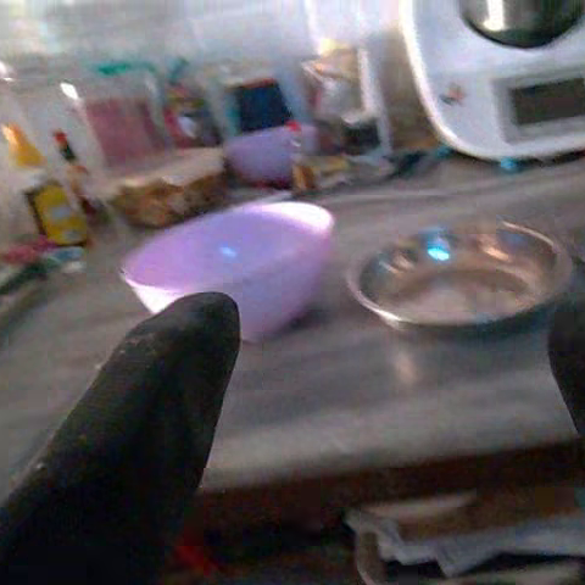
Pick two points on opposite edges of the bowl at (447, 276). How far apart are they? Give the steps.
True size ≈ 14.8 cm
Edge pixels: (347, 279), (570, 273)
Size in pixels = √((570 - 347)² + (279 - 273)²) = 223 px
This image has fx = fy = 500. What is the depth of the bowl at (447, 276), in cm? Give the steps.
Depth = focal length × true size / size in pixels = 500 × 14.8 / 223 = 33.2 cm
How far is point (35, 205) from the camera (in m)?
0.598
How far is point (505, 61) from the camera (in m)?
0.565
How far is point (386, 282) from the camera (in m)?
0.358
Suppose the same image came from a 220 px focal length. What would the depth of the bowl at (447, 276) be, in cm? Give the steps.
Depth = focal length × true size / size in pixels = 220 × 14.8 / 223 = 14.6 cm
